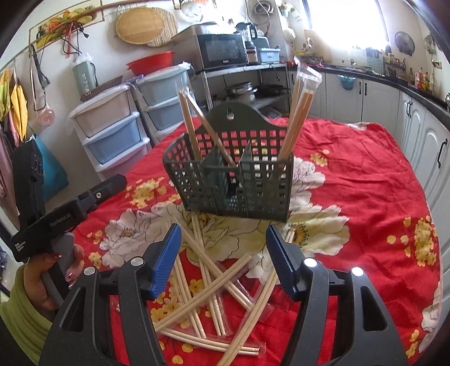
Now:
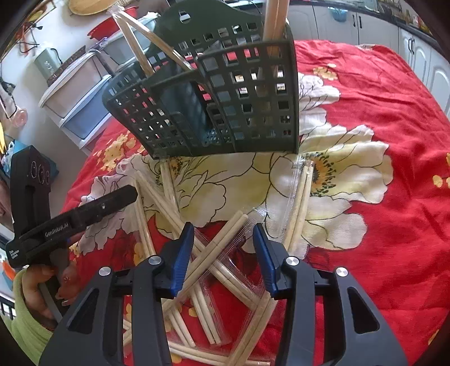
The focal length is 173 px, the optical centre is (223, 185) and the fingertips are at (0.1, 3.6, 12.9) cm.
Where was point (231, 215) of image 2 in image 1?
[241, 256]
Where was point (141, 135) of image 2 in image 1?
[183, 193]
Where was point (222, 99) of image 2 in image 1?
[247, 186]
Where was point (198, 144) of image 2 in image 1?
[223, 207]
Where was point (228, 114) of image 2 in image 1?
[248, 195]
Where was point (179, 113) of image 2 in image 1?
[216, 187]
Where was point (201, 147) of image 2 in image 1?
[225, 210]
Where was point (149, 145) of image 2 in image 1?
[186, 200]
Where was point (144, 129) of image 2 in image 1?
[187, 190]
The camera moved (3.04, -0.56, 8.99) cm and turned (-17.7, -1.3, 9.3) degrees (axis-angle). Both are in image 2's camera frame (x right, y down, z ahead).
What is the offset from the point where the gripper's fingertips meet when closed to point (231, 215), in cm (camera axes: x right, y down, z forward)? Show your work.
Match in image 1: (241, 256)
Lens distortion: too large to triangulate
Depth ≈ 13.6 cm
Right of the camera = (x − centre x) × depth / focal length = (231 − 223) × 13.6 / 173 = 0.6 cm
Down from the camera = (y − centre y) × depth / focal length = (215 − 185) × 13.6 / 173 = 2.4 cm
Offset = (right, down, depth) − fingertips = (0.6, 2.4, 13.6) − (0.1, 3.6, 12.9) = (0.5, -1.2, 0.7) cm
Between the fingers? maybe
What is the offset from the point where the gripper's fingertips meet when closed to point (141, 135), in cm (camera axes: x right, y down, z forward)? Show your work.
Match in image 1: (183, 193)
Lens distortion: too large to triangulate
Depth ≈ 17.4 cm
Right of the camera ≈ -9.2 cm
Down from the camera ≈ -5.6 cm
Offset = (right, down, depth) − fingertips = (-9.2, -5.6, 17.4) − (0.1, 3.6, 12.9) = (-9.3, -9.2, 4.5) cm
Between the fingers? no
